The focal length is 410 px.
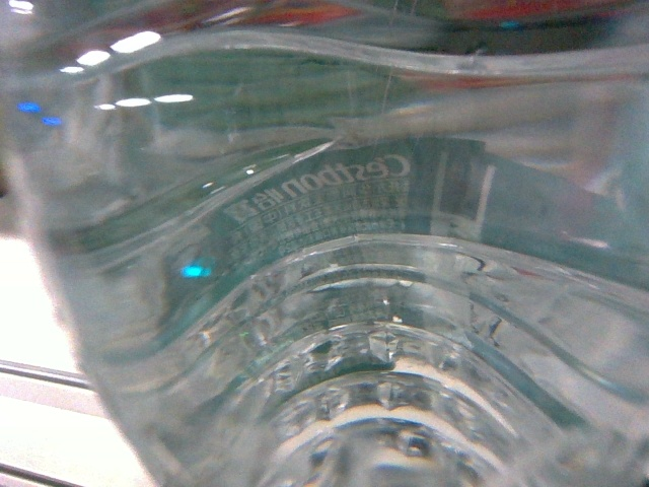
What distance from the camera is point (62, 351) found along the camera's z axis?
0.275 metres

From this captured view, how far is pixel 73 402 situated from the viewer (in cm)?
25.9
